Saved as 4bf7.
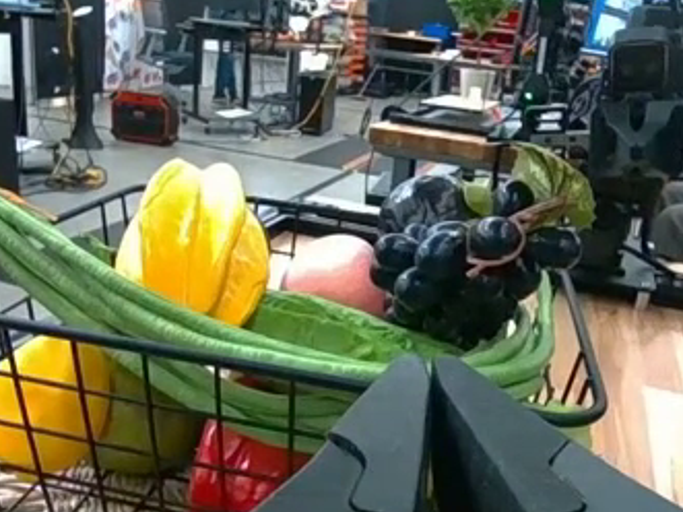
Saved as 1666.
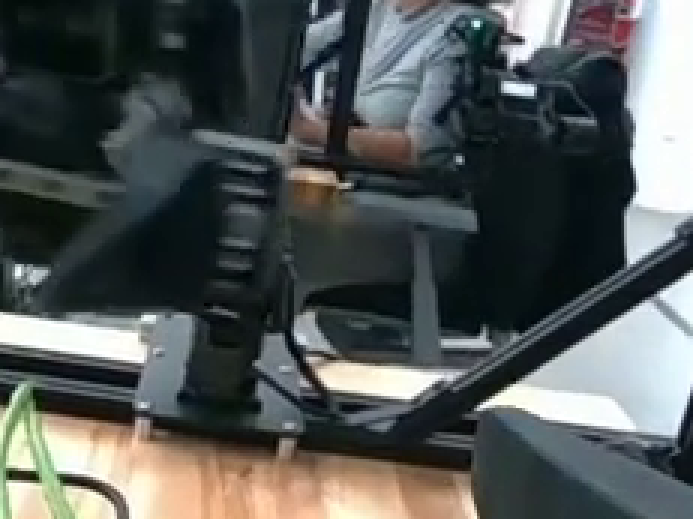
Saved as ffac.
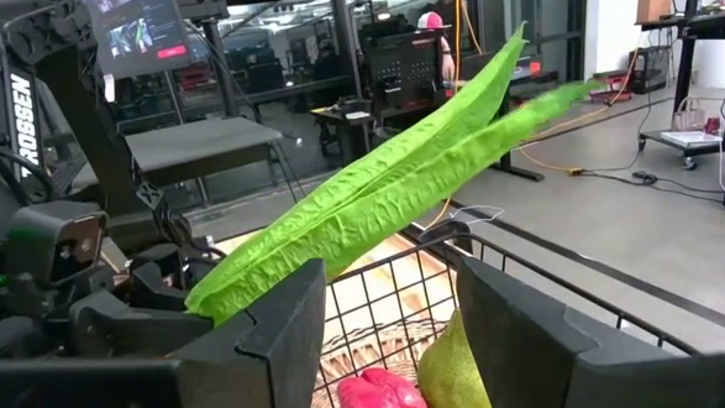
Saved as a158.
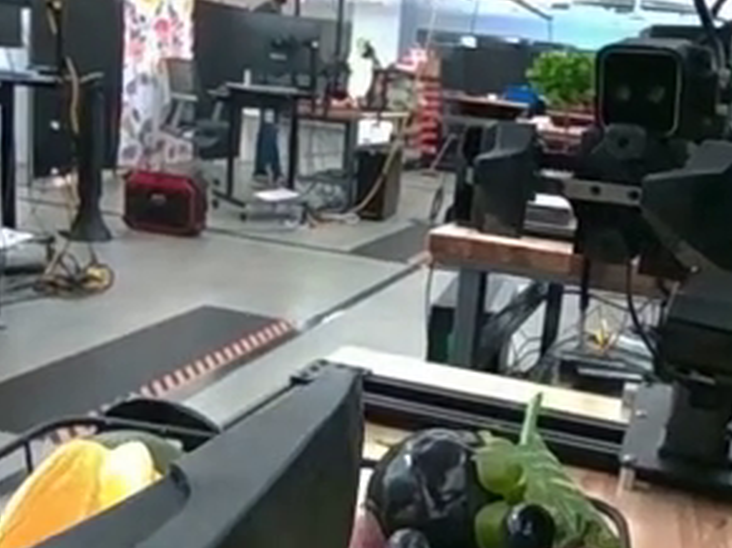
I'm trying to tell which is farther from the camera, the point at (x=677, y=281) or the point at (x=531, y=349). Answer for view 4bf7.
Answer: the point at (x=677, y=281)
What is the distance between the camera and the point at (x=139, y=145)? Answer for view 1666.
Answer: 349 mm
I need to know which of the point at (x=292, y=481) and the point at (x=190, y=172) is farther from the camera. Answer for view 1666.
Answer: the point at (x=292, y=481)
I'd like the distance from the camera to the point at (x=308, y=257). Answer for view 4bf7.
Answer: 412 mm
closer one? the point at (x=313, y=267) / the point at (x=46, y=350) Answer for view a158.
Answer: the point at (x=46, y=350)
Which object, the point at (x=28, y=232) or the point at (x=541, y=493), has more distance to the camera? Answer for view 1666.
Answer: the point at (x=28, y=232)
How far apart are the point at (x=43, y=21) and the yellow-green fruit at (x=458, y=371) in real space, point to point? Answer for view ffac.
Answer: 453 mm
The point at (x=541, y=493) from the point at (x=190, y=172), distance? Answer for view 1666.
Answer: 280 mm
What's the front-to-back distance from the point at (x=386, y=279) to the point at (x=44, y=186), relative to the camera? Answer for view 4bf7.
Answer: 3726 mm
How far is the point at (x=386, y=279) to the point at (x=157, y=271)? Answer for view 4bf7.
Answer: 104 mm
